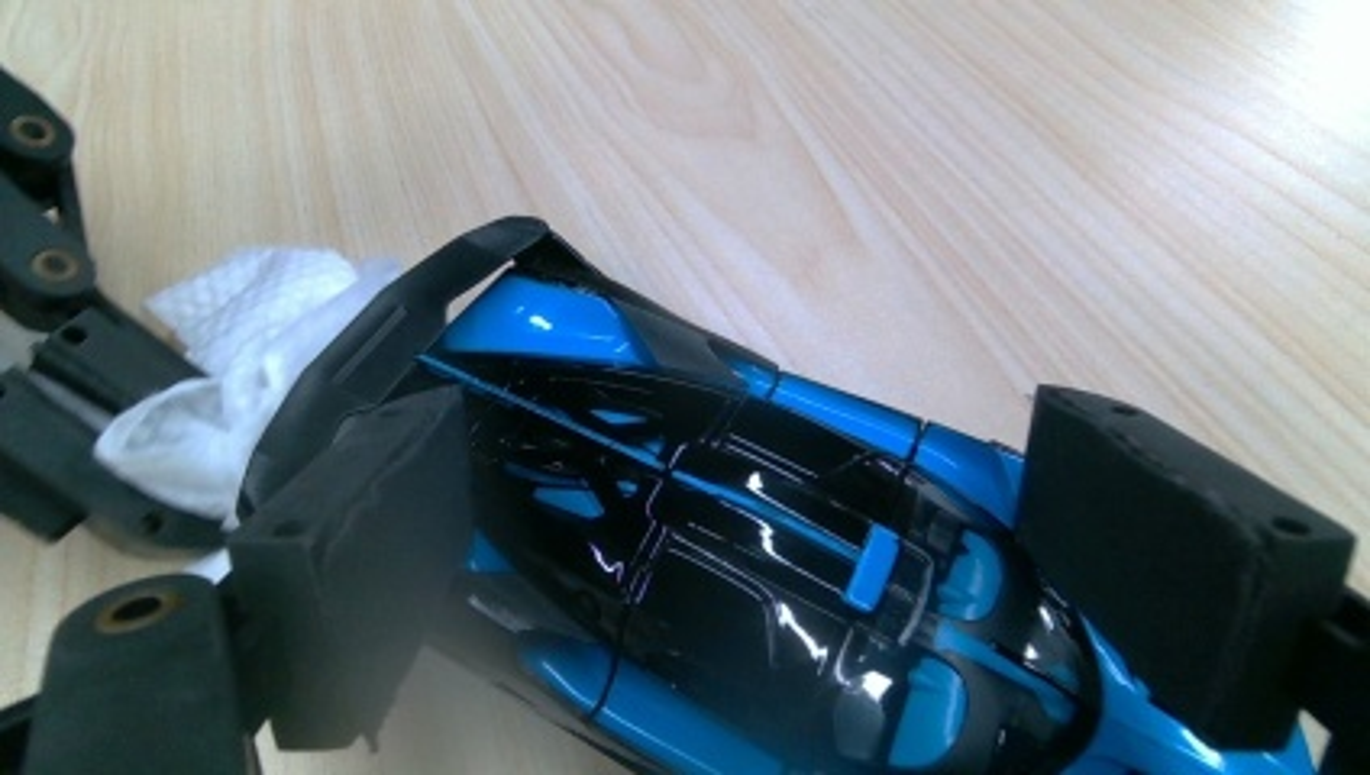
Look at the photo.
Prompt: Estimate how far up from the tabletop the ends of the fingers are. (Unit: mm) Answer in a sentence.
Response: I'd estimate 24 millimetres.

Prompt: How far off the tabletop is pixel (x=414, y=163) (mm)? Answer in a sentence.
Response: Its height is 0 millimetres.

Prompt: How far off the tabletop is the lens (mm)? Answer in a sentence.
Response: It's 121 millimetres up.

